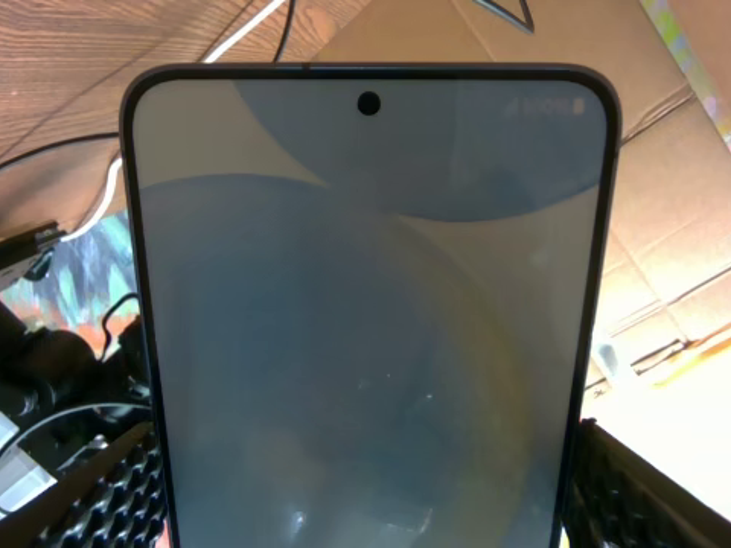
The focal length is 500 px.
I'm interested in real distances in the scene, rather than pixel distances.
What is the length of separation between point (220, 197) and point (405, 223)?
0.030m

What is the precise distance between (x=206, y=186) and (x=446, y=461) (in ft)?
0.212

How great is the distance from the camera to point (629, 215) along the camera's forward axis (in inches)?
35.36

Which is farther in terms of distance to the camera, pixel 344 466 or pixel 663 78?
pixel 663 78

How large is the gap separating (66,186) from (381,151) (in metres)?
0.529

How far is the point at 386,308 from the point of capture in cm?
8.5

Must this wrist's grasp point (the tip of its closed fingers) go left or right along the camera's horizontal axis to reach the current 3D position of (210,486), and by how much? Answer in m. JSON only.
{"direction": "left", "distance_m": 0.026}

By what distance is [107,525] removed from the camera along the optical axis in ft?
0.252

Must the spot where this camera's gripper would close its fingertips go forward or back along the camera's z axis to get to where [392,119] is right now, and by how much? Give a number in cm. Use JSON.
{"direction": "back", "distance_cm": 1.9}

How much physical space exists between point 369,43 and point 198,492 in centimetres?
85.6

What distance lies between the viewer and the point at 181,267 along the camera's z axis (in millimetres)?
82

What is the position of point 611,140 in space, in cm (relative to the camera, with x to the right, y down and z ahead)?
(3.8, -2.0, 7.6)

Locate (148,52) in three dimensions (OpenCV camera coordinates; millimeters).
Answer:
(-172, -175, 384)

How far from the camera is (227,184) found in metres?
0.078

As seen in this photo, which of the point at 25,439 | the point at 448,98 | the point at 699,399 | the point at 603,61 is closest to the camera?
the point at 448,98

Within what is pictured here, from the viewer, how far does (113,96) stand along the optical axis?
404 mm

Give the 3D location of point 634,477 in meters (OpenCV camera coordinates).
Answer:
(0.041, 0.031, 0.076)

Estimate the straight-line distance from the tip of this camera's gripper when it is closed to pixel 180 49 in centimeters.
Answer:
42.7

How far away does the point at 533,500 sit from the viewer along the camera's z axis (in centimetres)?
9.4

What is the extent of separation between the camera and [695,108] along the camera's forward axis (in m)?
0.827

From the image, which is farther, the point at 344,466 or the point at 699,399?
the point at 699,399

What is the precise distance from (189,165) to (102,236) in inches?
40.50

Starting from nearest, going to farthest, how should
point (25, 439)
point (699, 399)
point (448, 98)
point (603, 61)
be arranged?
1. point (448, 98)
2. point (25, 439)
3. point (603, 61)
4. point (699, 399)

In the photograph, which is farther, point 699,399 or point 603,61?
point 699,399

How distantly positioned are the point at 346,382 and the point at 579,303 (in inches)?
1.65

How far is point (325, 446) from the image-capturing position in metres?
0.091

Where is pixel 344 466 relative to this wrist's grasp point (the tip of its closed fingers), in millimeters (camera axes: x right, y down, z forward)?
(0, 2, -3)
